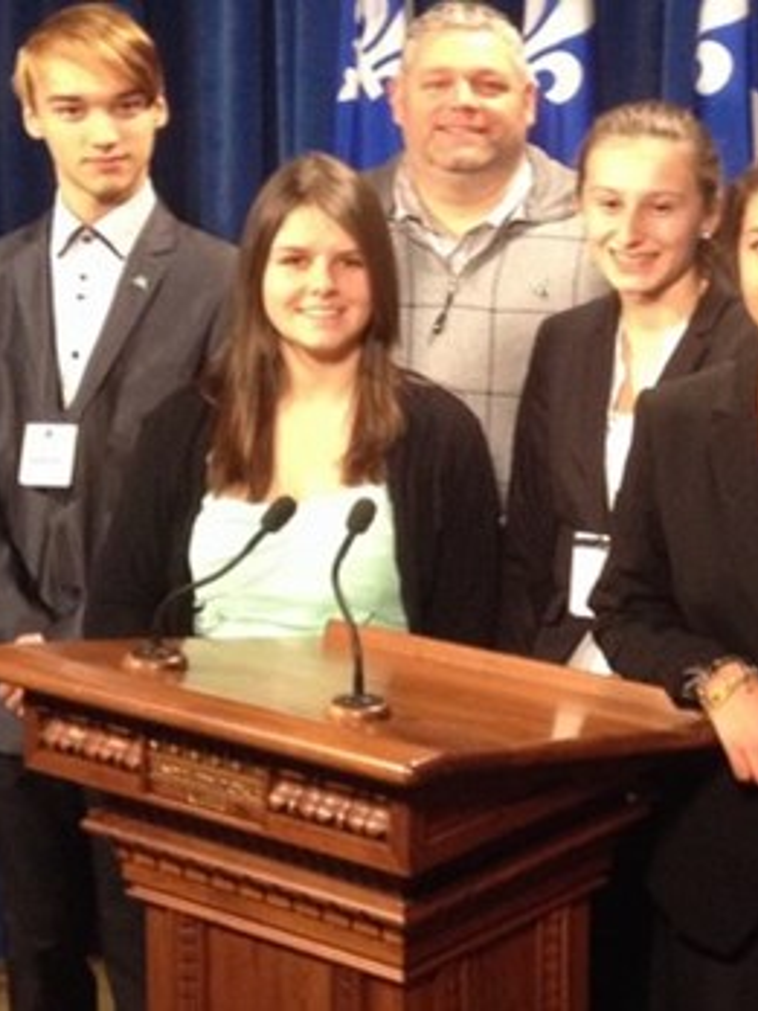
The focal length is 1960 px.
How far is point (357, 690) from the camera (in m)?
1.754
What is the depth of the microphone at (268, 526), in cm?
194.4
